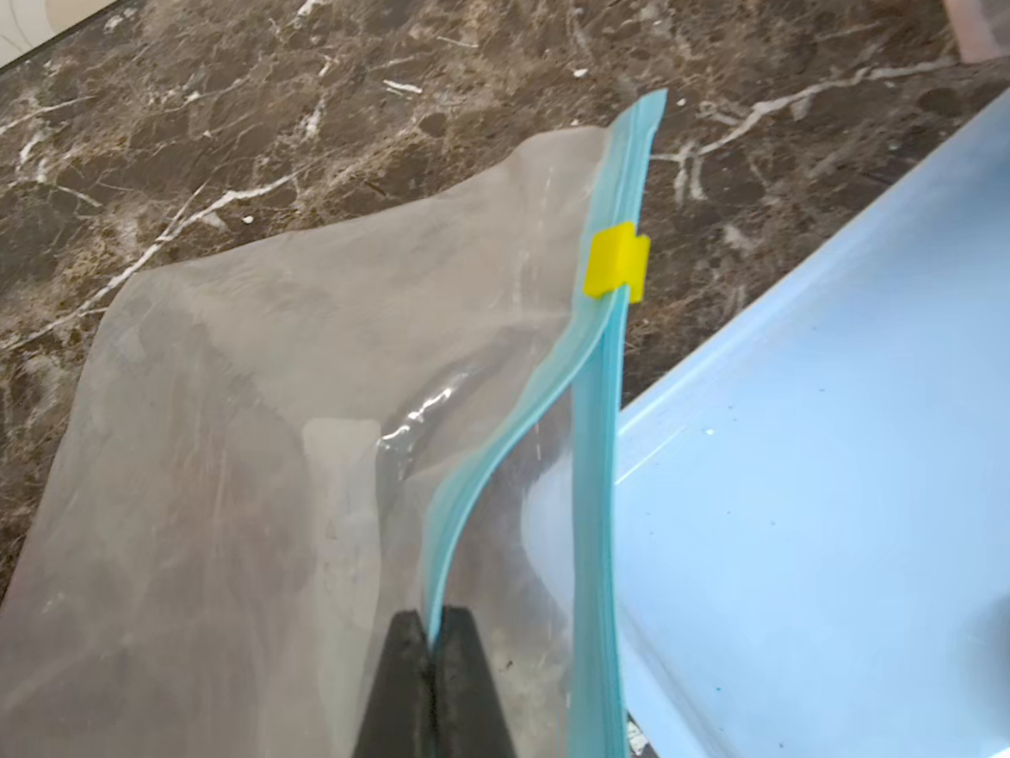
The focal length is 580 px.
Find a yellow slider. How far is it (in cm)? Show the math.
Position in the image: (617, 261)
Edges: (613, 291), (623, 222)
Size in pixels = sqrt((623 - 613)^2 + (291 - 222)^2) = 70 px
True size ≈ 1.4 cm
Distance from the camera = focal length * true size / size in pixels = 580 * 1.4 / 70 = 11.6 cm
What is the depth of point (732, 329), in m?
0.185
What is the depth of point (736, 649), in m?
0.223
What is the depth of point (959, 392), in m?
0.233
